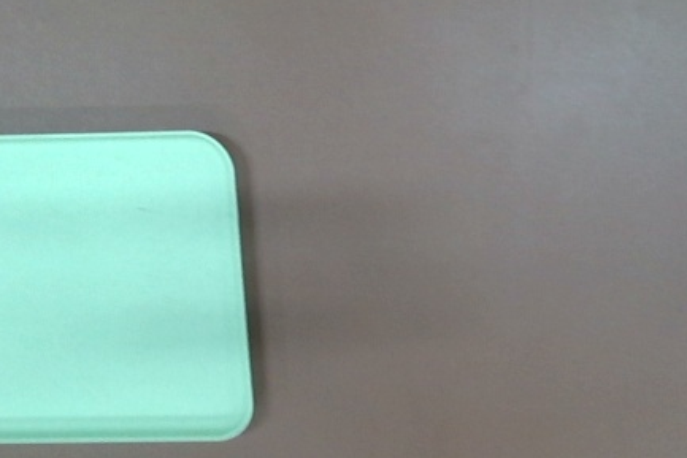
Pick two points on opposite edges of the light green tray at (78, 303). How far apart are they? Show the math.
True size ≈ 27.2 cm
Opposite edges: (77, 133), (82, 440)
Size in the image = √((82 - 77)² + (440 - 133)²) = 307 px
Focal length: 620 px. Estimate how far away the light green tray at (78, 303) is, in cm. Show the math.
Depth = focal length · true size / size in the image = 620 · 27.2 / 307 = 54.9 cm
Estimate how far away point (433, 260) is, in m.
0.51
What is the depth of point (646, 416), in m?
0.54
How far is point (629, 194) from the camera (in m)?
0.50
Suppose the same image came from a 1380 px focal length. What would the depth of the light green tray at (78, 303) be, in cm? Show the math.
Depth = focal length · true size / size in the image = 1380 · 27.2 / 307 = 122.3 cm
